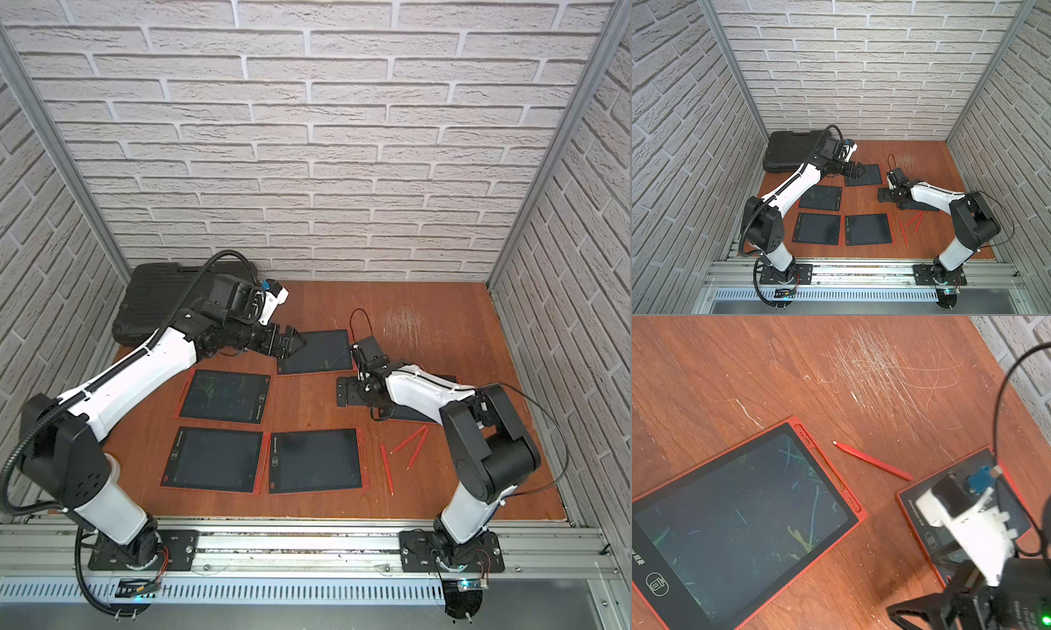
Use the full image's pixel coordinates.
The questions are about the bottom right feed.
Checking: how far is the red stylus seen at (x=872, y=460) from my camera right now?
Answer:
I'd estimate 37.3 centimeters.
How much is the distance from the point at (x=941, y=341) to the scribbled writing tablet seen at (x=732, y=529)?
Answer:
Looks like 45.0 centimeters.
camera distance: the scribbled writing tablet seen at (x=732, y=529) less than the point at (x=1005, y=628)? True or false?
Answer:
False
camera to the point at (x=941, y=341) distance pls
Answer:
It's about 52.4 centimeters away.
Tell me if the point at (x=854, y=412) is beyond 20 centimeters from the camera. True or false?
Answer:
True
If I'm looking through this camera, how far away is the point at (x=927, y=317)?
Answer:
Looks like 53.4 centimeters.
